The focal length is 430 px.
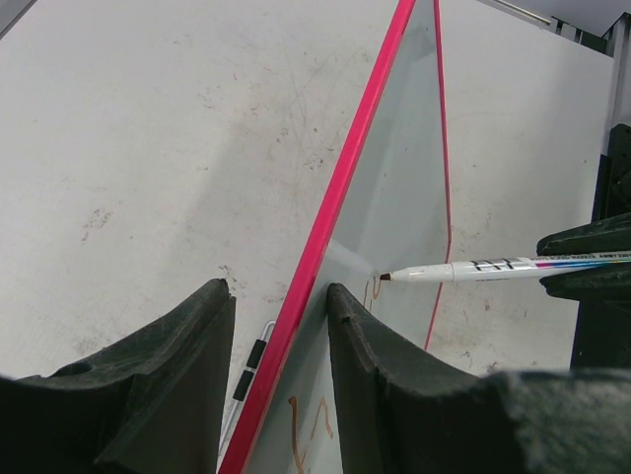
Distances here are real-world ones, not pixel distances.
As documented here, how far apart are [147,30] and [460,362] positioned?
50.8 centimetres

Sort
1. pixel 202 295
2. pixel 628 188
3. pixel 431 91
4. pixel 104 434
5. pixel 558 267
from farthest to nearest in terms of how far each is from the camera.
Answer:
pixel 628 188 > pixel 431 91 > pixel 558 267 > pixel 202 295 > pixel 104 434

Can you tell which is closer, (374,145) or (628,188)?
(374,145)

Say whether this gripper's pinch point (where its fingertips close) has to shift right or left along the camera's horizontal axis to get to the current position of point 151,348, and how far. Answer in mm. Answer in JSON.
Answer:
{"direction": "left", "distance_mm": 20}

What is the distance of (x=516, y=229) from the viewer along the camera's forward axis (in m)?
0.489

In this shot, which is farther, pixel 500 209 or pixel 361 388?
pixel 500 209

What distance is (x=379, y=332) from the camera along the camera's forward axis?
9.7cm

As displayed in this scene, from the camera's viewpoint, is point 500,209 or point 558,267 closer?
point 558,267

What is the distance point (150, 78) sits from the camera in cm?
47.4

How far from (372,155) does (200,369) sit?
10.7 cm

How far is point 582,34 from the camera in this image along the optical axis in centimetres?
64.9

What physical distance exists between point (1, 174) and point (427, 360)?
474mm

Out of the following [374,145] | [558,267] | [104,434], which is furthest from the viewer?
[558,267]

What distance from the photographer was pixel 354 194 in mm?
156

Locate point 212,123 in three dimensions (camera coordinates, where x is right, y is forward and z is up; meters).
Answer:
(-0.114, 0.467, 0.125)

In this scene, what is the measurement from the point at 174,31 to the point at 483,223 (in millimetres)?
425

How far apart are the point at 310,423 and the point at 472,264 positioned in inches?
4.16

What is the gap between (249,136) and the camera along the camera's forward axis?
47.0 cm

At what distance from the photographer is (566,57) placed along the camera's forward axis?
1.979 ft

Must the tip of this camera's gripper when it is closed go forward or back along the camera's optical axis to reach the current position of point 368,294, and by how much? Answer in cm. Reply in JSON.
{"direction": "forward", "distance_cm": 4.1}

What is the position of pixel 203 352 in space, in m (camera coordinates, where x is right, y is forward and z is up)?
(-0.026, 0.098, -0.027)

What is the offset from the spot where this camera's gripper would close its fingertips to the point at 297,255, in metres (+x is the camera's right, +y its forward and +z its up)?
(-0.006, 0.282, 0.000)

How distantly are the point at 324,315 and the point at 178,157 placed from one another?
0.350m

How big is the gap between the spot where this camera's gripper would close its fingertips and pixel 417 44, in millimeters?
137

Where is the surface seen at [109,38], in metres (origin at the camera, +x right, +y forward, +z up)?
(-0.240, 0.484, 0.232)

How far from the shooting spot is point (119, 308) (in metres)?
0.381

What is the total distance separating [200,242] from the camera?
41.7 cm
